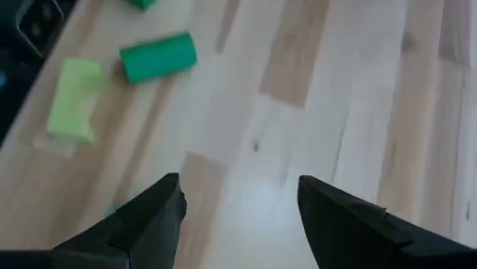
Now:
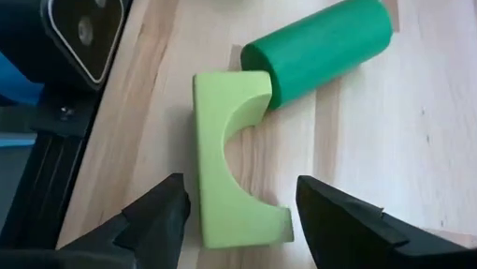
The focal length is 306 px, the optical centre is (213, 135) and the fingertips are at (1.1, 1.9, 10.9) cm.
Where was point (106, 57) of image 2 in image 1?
[46, 43]
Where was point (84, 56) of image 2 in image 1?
[34, 42]
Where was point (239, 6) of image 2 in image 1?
[134, 23]
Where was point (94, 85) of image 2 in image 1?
[39, 57]
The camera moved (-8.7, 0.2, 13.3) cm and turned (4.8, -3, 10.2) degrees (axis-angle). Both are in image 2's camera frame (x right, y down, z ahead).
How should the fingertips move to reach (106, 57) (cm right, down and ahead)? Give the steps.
In image 1: (46, 43)
Lens distortion: too large to triangulate
Estimated depth ≈ 12.6 cm
Right of the camera = (x - centre x) * depth / focal length = (106 - 213) * 12.6 / 306 = -4.4 cm
Down from the camera = (y - centre y) * depth / focal length = (57 - 135) * 12.6 / 306 = -3.2 cm
From the fingertips = (right, down, depth) - fingertips = (-4.4, -3.2, 12.6) - (1.1, 1.9, 10.9) = (-5.5, -5.1, 1.7) cm
Between the fingers? no
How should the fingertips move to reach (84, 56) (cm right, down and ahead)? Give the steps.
In image 1: (34, 42)
Lens distortion: small
With the camera's turn undone = (34, 42) rotated by (-4.8, 3, -10.2) degrees = (47, 101)
Shift in y = 101 - 56 = 45 px
Pixels from centre = 101 - 135 = -34 px
Depth = (focal length * move down - pixels from centre * move ahead) / shift = (306 * 0.2 - (-34) * 13.3) / 45 = (61.2 - (-452.2)) / 45 = 513.4 / 45 = 11.4 cm
Right of the camera = (x - centre x) * depth / focal length = (84 - 213) * 11.4 / 306 = -4.8 cm
Down from the camera = (y - centre y) * depth / focal length = (56 - 135) * 11.4 / 306 = -2.9 cm
From the fingertips = (right, down, depth) - fingertips = (-4.8, -2.9, 11.4) - (1.1, 1.9, 10.9) = (-5.9, -4.8, 0.5) cm
Between the fingers? no
